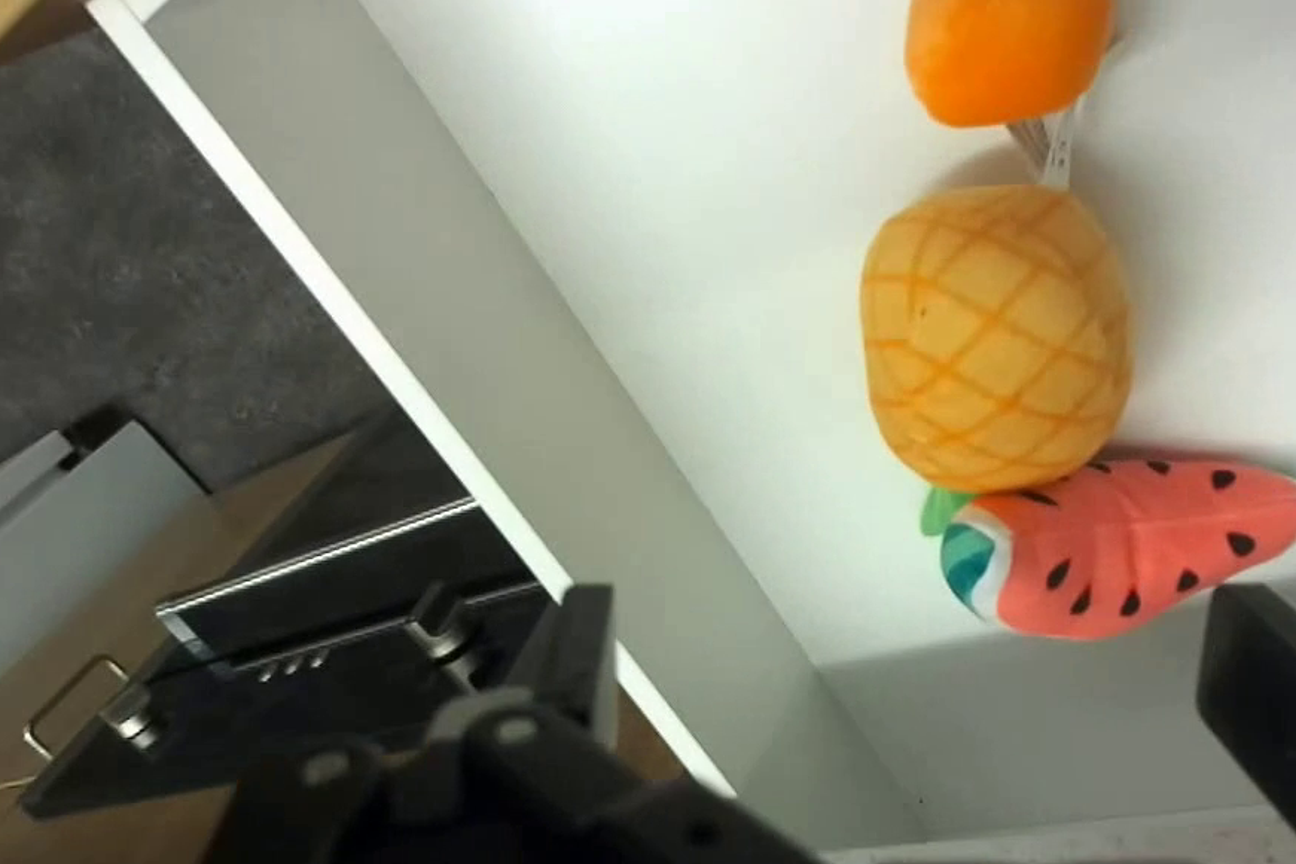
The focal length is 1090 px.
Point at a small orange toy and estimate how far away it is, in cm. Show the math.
Location: (1011, 28)
Edge pixels: (906, 37), (1110, 37)
Span in the image = 1110 − 906 = 204 px
Real span ≈ 5.0 cm
Depth = focal length × real span ÷ span in the image = 1090 × 5.0 ÷ 204 = 26.7 cm
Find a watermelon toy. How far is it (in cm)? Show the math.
Location: (1150, 549)
Edge pixels: (1109, 458), (1142, 623)
Span in the image = √((1142 − 1109)² + (623 − 458)²) = 168 px
Real span ≈ 5.5 cm
Depth = focal length × real span ÷ span in the image = 1090 × 5.5 ÷ 168 = 35.7 cm
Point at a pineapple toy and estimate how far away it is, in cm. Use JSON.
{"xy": [993, 336], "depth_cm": 29.2}
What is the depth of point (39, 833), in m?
0.863
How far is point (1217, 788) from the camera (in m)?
0.469
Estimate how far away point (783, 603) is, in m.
0.496
